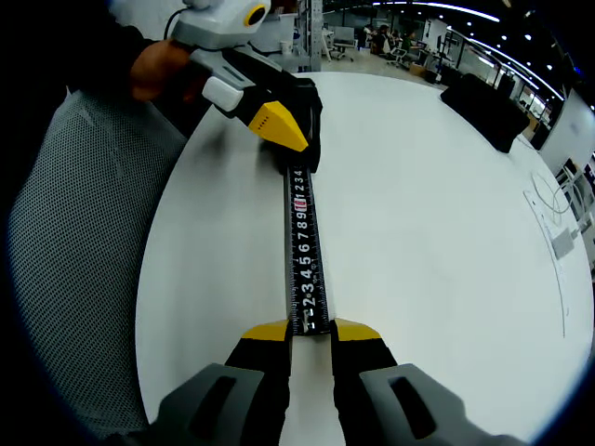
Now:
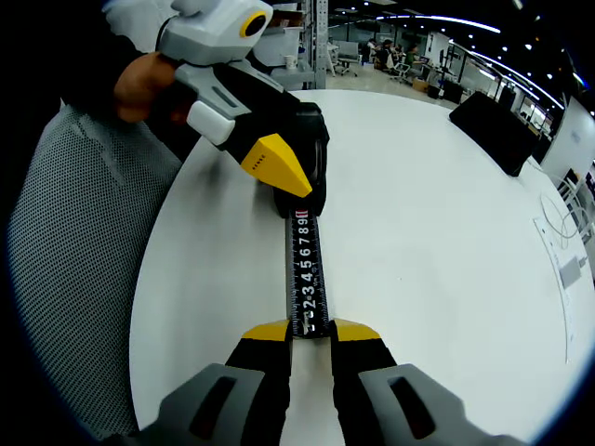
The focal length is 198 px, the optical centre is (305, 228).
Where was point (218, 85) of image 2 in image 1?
[227, 64]
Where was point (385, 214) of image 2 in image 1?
[377, 174]
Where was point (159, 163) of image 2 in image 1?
[165, 141]
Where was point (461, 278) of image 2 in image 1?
[451, 232]
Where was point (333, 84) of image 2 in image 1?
[328, 67]
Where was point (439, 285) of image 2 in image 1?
[430, 236]
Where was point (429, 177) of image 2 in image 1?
[419, 146]
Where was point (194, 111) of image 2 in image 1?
[209, 84]
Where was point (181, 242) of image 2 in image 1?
[191, 205]
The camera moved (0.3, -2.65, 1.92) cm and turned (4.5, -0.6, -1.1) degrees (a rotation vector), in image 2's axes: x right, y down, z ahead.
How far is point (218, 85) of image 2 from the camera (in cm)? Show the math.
Same point in image 1: (227, 64)
Lens distortion: too large to triangulate
Depth ~ 10.8 cm
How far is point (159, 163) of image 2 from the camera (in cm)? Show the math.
Same point in image 1: (165, 141)
Lens distortion: too large to triangulate
Depth ~ 21.9 cm
